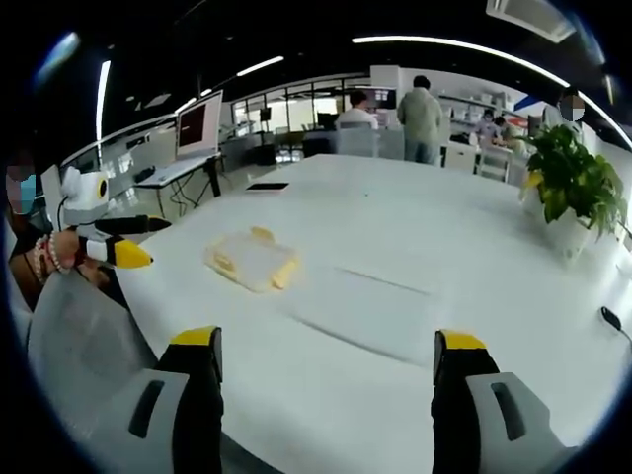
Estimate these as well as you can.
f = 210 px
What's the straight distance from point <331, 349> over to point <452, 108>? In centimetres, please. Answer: Roughly 552.6 centimetres.
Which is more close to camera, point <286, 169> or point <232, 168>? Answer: Point <286, 169>.
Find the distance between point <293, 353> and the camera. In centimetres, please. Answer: Roughly 20.6 centimetres.
